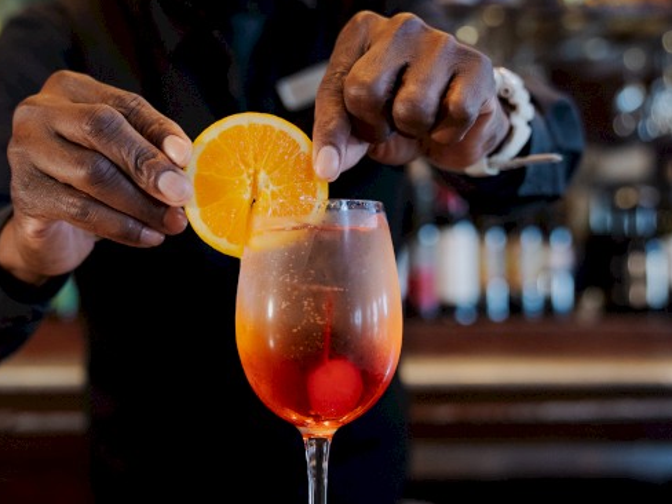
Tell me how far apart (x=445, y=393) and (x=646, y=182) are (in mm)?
1175

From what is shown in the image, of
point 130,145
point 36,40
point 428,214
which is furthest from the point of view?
point 428,214

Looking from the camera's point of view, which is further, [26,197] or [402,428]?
[402,428]

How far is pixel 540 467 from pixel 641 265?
87 centimetres

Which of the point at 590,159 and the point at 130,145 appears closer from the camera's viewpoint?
the point at 130,145

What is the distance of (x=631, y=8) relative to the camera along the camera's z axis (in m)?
2.58

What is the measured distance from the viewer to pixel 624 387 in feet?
6.94

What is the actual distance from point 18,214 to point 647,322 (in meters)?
2.09

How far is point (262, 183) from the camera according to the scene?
2.83 feet

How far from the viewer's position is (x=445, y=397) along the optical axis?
2.10 meters

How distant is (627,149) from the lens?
9.46 feet

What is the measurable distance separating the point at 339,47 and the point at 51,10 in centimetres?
69

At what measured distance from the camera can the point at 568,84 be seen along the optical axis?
3.02m

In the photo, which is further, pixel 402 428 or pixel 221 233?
pixel 402 428

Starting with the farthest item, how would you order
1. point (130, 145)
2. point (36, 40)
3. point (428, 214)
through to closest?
1. point (428, 214)
2. point (36, 40)
3. point (130, 145)

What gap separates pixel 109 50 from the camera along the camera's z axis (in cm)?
136

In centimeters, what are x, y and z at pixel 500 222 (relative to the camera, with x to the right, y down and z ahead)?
(48, -9, 271)

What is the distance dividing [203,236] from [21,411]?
1.31 metres

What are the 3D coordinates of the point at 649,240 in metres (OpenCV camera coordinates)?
(0.94, -0.04, 2.79)

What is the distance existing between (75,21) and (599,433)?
1.46 metres

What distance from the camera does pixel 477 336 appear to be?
2.54m

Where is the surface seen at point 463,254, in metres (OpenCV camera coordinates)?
(0.35, 0.01, 2.56)

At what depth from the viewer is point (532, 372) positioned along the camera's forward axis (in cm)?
226
